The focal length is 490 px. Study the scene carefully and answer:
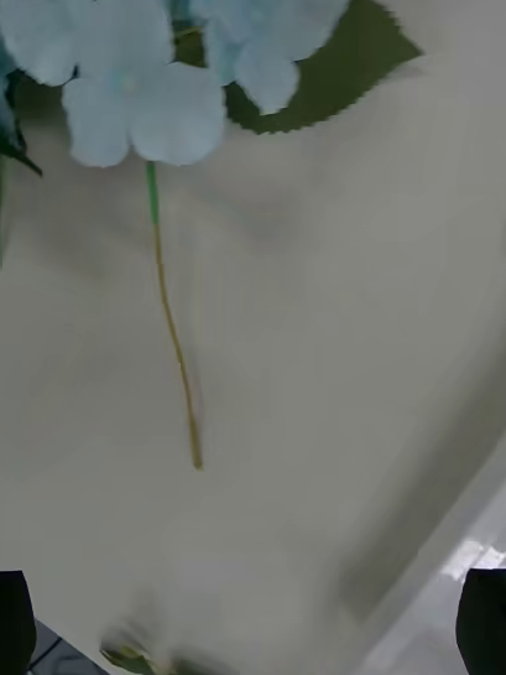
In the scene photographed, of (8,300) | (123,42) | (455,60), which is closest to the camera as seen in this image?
(123,42)

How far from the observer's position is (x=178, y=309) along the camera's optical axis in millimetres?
284

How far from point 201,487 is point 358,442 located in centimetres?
10.9

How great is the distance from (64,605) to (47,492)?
0.361 ft

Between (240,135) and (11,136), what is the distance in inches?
4.30

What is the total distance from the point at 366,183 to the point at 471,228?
5.2cm

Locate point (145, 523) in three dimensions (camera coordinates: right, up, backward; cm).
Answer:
(-7.6, -13.1, -33.8)

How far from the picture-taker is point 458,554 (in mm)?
265

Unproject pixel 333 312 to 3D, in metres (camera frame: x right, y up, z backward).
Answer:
(0.041, 0.013, -0.254)

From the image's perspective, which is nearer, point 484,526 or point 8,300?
point 484,526

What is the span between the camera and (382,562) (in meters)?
0.28

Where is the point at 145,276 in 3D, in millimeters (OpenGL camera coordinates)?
(-64, 36, -285)

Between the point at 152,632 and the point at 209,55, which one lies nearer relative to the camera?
the point at 209,55

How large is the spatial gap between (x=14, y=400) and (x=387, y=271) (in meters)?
0.28

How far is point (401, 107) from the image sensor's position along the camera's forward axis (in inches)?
8.65

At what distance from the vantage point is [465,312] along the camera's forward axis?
23.3cm

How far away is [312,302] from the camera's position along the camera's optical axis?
0.842 ft

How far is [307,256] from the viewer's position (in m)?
0.25

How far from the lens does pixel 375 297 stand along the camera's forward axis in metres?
0.24

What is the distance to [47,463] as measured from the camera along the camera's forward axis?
1.166 ft

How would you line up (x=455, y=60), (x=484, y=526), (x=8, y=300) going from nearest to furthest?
(x=455, y=60) → (x=484, y=526) → (x=8, y=300)

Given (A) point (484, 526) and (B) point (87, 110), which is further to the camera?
(A) point (484, 526)

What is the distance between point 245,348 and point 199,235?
0.221ft
